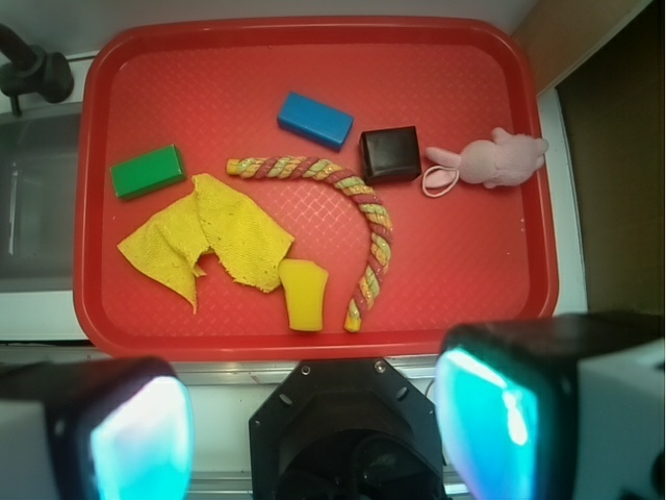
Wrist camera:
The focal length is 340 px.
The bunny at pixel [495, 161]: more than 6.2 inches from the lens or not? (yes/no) Yes
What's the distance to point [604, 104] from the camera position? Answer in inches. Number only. 10.7
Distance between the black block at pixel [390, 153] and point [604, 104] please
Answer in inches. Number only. 7.6
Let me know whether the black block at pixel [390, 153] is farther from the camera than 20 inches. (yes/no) No
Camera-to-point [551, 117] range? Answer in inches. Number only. 12.5
